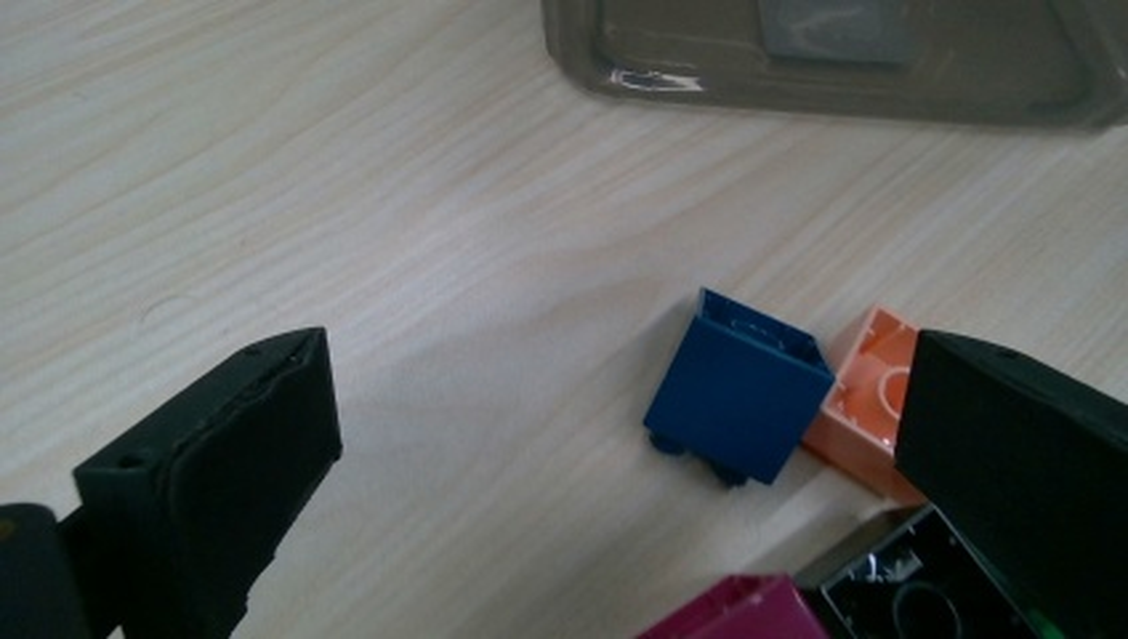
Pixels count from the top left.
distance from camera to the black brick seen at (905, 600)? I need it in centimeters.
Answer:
~11.1 centimeters
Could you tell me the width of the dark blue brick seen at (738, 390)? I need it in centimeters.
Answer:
~3.2 centimeters
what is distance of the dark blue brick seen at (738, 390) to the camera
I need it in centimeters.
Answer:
~12.6 centimeters
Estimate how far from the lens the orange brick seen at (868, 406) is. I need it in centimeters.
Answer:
~12.7 centimeters
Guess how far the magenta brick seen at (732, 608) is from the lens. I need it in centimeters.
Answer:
~10.3 centimeters
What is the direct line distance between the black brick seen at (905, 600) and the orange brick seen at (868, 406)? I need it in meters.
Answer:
~0.039 meters
